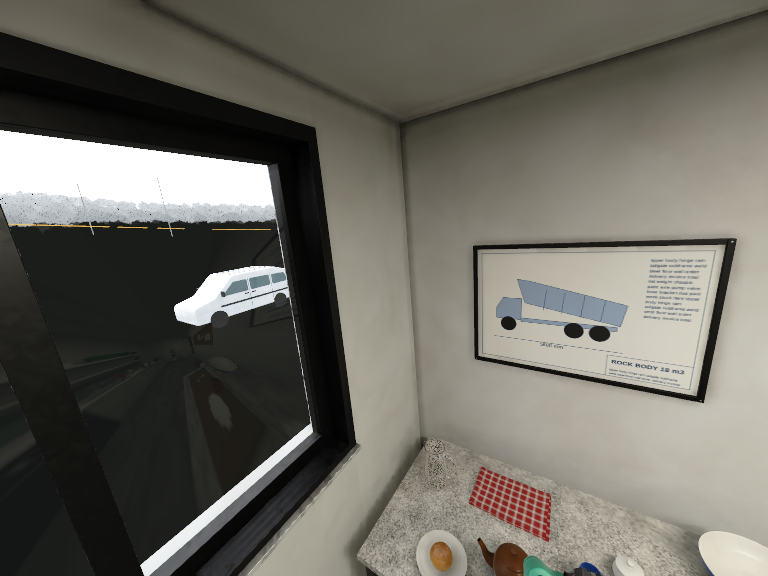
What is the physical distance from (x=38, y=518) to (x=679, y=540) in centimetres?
633.7

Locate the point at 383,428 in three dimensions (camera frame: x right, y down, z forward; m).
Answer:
(-0.003, 0.774, 1.533)

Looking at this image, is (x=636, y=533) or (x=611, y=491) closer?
(x=636, y=533)

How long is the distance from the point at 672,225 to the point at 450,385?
4.146 feet

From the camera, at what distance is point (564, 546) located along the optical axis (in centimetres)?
112.4

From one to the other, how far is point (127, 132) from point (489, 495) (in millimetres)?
1900

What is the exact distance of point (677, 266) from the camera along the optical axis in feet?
3.41

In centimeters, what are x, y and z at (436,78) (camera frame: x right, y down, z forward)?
(19.8, -78.8, 104.7)

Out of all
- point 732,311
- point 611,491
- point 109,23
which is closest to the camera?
point 109,23

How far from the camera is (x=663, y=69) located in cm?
95.1

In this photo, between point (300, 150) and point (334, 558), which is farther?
point (334, 558)

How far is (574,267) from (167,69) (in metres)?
1.51

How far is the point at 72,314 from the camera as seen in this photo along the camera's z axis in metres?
14.65

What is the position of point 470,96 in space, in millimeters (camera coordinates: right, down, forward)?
(383, -849, 1233)

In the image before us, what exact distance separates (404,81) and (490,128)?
0.47m

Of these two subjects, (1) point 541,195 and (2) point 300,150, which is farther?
(1) point 541,195

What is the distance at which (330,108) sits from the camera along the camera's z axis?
1074mm

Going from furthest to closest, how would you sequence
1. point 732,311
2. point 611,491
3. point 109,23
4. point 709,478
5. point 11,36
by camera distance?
point 611,491 → point 709,478 → point 732,311 → point 109,23 → point 11,36

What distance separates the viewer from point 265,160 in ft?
3.12

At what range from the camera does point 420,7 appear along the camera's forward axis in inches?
27.10

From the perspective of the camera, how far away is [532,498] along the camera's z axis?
4.322ft

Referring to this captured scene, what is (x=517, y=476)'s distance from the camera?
4.715 feet

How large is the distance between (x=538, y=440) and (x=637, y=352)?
26.90 inches
